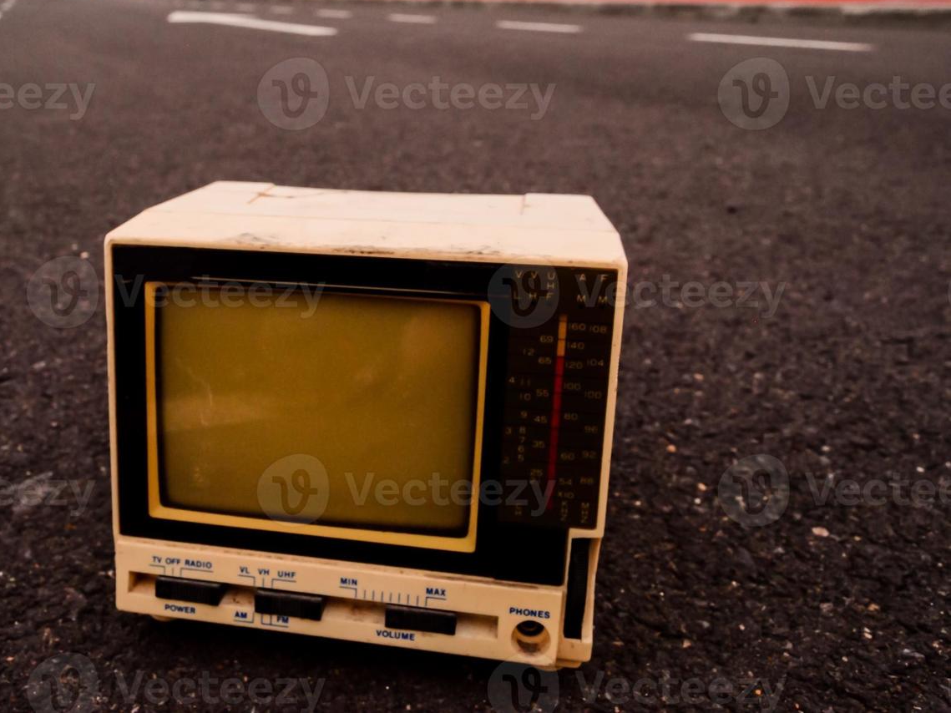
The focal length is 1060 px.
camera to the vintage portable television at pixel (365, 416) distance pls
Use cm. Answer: 36.6 centimeters
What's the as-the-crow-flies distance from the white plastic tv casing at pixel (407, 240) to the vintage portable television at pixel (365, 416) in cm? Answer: 6.5 centimeters
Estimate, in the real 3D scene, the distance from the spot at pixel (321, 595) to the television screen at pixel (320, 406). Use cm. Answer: 6.4 centimeters
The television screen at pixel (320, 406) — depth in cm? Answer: 36.6 centimeters
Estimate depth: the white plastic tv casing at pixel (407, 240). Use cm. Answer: 34.1 centimeters
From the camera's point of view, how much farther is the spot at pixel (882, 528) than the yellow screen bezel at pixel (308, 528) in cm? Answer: 6.9 centimeters
